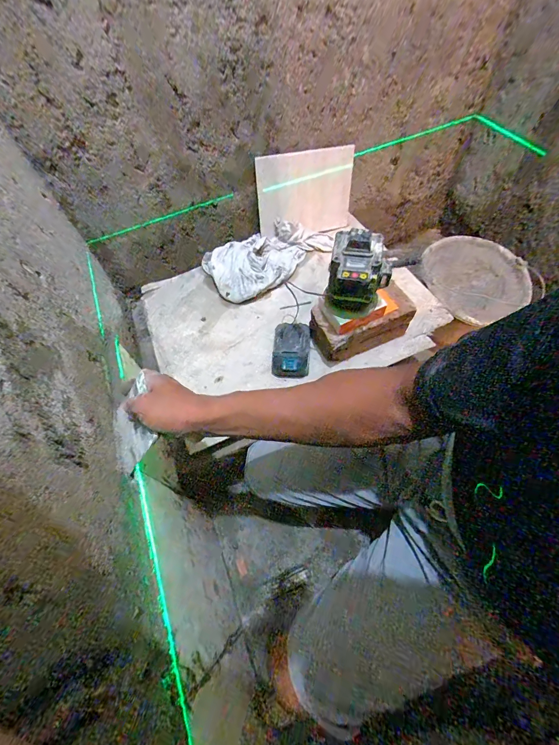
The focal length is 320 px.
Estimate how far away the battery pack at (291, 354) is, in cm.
66.4
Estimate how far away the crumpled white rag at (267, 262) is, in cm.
81.3
